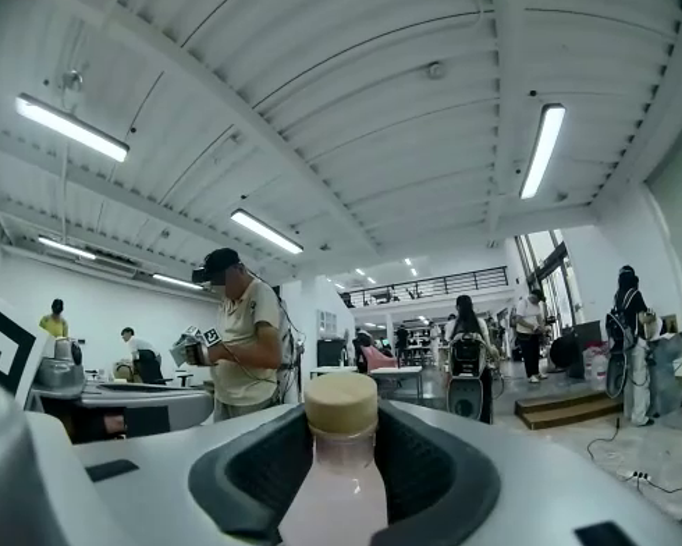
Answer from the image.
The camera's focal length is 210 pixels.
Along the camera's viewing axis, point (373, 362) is 3.51 meters out.
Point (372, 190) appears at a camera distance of 2.38 meters.
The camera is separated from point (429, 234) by 3.29 meters.
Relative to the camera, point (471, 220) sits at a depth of 2.86 meters.
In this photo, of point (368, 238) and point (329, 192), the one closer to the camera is point (329, 192).
